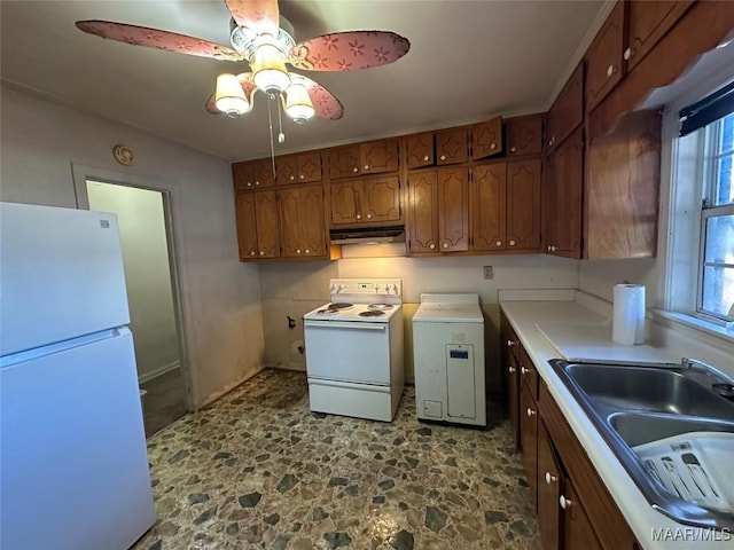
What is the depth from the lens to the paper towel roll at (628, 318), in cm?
146.3
